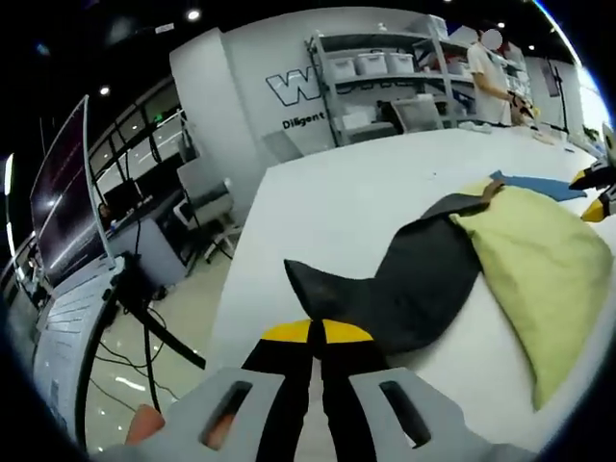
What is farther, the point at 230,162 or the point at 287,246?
the point at 230,162

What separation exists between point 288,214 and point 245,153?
6.506 ft

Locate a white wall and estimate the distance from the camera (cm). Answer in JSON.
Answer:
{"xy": [250, 106], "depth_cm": 207.8}

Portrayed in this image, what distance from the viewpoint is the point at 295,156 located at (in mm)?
1896

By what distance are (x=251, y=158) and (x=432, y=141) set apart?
1.93 m

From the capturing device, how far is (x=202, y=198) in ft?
5.87

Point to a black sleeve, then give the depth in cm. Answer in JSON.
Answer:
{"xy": [404, 284], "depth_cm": 20.0}

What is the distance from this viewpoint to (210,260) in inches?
73.19

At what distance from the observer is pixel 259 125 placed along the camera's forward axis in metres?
2.21

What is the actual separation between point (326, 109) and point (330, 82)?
66.0cm

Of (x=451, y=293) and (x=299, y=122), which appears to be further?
(x=299, y=122)

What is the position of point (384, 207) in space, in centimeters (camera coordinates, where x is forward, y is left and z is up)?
(36.0, -13.2, 4.3)

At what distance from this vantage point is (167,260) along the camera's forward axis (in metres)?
1.52

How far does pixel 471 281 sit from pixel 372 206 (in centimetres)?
23.6

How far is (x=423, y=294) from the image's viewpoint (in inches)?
7.13

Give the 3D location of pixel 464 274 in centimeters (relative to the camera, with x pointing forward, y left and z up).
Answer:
(18.2, -17.3, -5.0)

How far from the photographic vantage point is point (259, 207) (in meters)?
0.53

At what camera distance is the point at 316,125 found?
2316mm

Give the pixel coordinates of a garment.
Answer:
(539, 269)

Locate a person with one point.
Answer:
(494, 66)

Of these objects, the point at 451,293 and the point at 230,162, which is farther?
the point at 230,162
